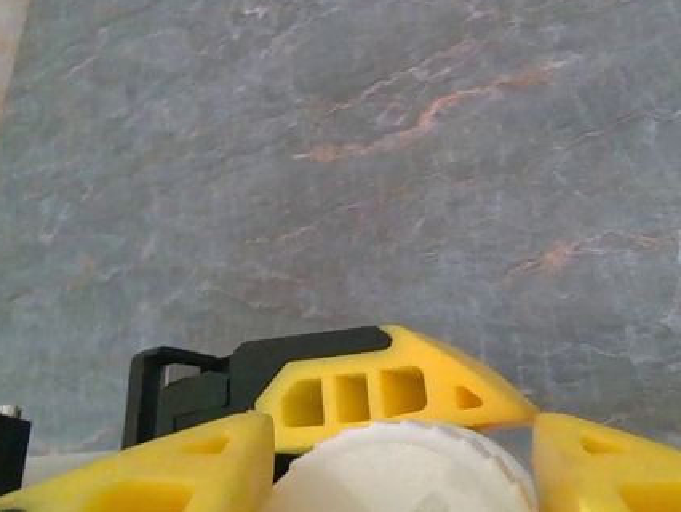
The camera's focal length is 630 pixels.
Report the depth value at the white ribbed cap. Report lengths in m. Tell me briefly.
The white ribbed cap sits about 0.080 m away.
